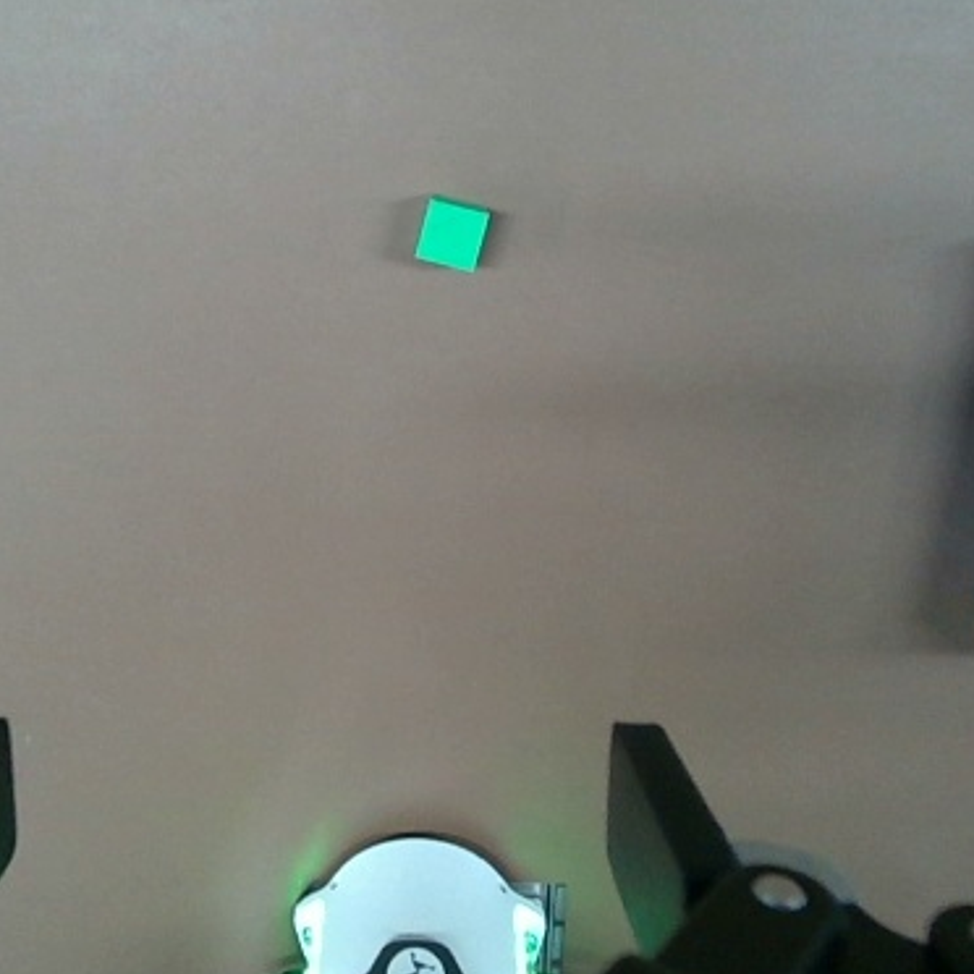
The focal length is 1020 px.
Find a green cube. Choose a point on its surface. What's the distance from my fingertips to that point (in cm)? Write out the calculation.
Where the fingertips would meet: pixel (315, 787), depth ~ 16.4 cm
Green cube: pixel (456, 229), depth ~ 58.5 cm
Forward = object depth - fingertip depth = 58.5 - 16.4 = 42.1 cm
Right of the fingertips ~ 5.5 cm
Down from the fingertips ~ -16.3 cm
Total distance = sqrt(forward**2 + right**2 + down**2) = sqrt(42.1**2 + 5.5**2 + (-16.3)**2) = 45.5 cm
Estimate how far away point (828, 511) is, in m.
0.649
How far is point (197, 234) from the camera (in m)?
0.627
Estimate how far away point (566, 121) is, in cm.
59.2
